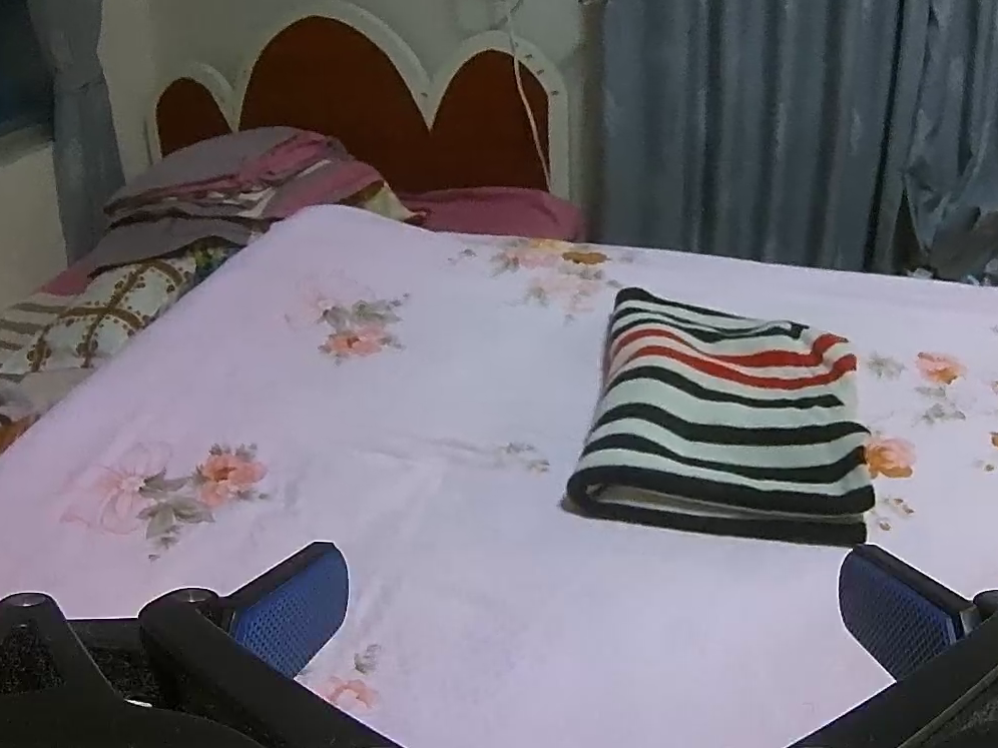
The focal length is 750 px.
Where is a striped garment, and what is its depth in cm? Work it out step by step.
Location: (727, 425)
Edge pixels: (598, 399), (867, 457)
Size in pixels = √((867 - 598)² + (457 - 399)²) = 275 px
Real size ≈ 20.9 cm
Distance from the camera = focal length · real size / size in pixels = 750 · 20.9 / 275 = 57.0 cm
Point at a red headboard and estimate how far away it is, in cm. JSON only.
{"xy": [367, 99], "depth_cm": 196.4}
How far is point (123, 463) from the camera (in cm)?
53.7
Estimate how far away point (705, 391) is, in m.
0.596
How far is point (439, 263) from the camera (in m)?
0.884
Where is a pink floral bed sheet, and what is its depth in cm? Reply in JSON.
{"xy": [417, 480], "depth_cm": 55.7}
